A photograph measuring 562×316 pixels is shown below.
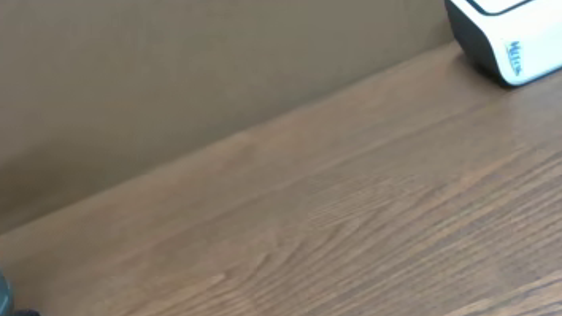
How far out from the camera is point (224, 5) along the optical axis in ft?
1.931

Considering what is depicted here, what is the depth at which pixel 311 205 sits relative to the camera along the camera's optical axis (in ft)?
1.448

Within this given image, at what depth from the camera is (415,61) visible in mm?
602

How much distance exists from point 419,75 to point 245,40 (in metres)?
0.205

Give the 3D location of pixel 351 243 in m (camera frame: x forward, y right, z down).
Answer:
(0.380, 0.053, 0.063)

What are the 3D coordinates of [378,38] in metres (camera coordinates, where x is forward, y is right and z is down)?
(0.607, 0.116, -0.141)

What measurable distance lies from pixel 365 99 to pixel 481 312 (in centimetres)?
32.6

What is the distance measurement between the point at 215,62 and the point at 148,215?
0.195 m

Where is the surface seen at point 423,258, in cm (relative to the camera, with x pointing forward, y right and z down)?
(33.7, 9.4, 6.6)

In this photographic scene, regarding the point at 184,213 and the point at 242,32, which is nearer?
the point at 184,213

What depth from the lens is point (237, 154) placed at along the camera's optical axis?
0.590 meters

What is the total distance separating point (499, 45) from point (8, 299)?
0.465 meters

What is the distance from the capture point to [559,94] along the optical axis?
1.395ft

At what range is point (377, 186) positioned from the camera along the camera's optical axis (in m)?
0.426

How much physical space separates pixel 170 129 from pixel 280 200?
242 millimetres

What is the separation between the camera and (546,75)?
45.7 centimetres

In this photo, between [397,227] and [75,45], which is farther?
[75,45]

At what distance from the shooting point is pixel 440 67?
560 mm

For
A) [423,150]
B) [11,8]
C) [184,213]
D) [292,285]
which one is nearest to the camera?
[292,285]

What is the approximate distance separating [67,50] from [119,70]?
0.062m

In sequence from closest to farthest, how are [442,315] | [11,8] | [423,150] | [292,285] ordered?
[442,315] → [292,285] → [423,150] → [11,8]

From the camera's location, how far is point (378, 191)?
419 mm

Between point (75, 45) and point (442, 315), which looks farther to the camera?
point (75, 45)
